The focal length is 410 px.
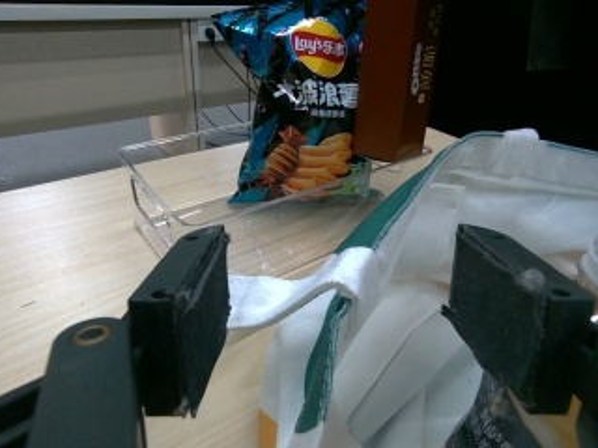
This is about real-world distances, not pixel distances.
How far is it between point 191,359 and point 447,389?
0.226 meters

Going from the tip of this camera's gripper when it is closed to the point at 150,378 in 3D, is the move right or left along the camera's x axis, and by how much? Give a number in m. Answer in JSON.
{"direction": "left", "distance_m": 0.038}

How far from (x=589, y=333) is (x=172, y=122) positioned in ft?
6.347

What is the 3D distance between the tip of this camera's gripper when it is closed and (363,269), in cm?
3.5

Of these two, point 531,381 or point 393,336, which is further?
point 393,336

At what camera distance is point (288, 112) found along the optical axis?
0.361m

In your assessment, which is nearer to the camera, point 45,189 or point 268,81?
point 268,81

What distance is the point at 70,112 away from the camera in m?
1.432

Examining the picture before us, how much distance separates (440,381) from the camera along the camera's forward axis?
0.839 ft

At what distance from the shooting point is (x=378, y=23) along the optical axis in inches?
12.82

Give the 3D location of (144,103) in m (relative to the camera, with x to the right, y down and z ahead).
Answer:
(-0.591, -0.464, 1.561)

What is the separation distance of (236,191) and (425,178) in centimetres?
26.4

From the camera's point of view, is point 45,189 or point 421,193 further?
point 45,189

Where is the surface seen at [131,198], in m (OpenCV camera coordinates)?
(-0.179, -0.027, 0.438)

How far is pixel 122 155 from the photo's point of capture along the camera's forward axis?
0.349 m

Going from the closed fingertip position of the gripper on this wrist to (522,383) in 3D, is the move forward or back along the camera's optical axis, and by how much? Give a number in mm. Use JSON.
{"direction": "back", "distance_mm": 38}

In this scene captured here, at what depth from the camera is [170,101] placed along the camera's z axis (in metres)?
1.615

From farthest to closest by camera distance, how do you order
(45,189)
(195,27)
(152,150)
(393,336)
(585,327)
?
(195,27)
(45,189)
(152,150)
(393,336)
(585,327)

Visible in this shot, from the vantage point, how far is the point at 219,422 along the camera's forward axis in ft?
0.756

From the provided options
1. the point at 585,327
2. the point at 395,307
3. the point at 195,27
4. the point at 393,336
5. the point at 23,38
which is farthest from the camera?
the point at 195,27

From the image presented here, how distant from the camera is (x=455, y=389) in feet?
0.829

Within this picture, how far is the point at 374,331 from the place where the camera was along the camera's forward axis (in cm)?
28.8

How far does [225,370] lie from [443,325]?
6.21 inches

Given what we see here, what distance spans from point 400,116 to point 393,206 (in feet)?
0.638

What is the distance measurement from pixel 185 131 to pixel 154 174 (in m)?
1.330

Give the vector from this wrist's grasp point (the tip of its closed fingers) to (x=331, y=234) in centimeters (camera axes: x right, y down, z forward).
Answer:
(1.9, 0.4, 28.2)

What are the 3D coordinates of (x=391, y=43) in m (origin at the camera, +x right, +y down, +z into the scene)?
(0.075, -0.146, 0.324)
